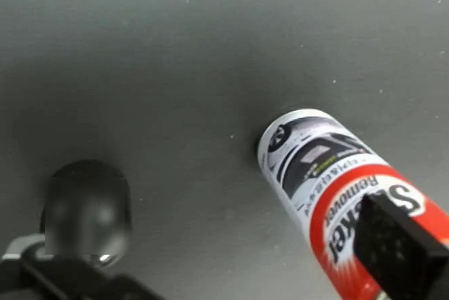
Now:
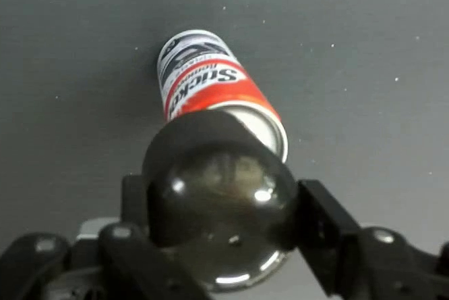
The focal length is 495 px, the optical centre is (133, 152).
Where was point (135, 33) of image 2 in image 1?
[230, 120]
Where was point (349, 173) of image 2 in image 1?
out of view
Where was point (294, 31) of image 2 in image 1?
[415, 98]
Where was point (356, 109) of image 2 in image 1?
out of view
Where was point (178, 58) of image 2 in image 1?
[305, 159]
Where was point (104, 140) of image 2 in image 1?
[197, 239]
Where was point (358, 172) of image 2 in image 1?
out of view
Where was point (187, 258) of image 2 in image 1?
moved
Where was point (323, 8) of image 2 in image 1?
out of view
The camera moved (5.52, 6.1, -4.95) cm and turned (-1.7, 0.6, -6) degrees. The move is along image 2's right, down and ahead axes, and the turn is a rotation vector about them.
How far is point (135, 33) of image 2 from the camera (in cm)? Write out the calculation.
Match in image 1: (230, 120)
Lens distortion: small
Corrected for the turn = (230, 120) rotated by (1.7, -0.6, 6) degrees = (228, 115)
Disparity in x = 228 - 135 = 93 px
Pixels from centre = 228 - 133 = 95 px
Depth = (focal length · move right - pixels from centre · move ahead) / disparity = (495 · 5.52 - 95 · (-4.95)) / 93 = (2732.4 - (-470.25)) / 93 = 3202.65 / 93 = 34.4 cm
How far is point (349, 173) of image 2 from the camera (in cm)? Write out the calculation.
Match in image 1: out of view, so can't triangulate
Depth by eye ≈ 39.3 cm
